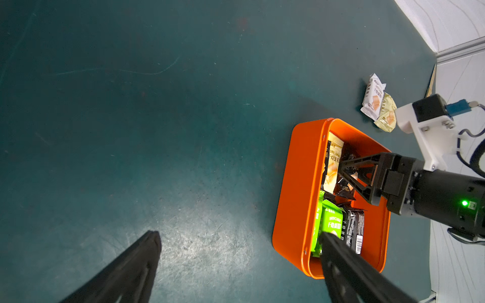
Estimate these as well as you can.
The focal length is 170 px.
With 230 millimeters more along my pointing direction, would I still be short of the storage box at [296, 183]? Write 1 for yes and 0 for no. 0
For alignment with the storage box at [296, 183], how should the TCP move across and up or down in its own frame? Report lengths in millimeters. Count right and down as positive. [+71, +49]
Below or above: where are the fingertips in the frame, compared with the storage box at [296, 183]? below
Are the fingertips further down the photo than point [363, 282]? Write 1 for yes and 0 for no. 0
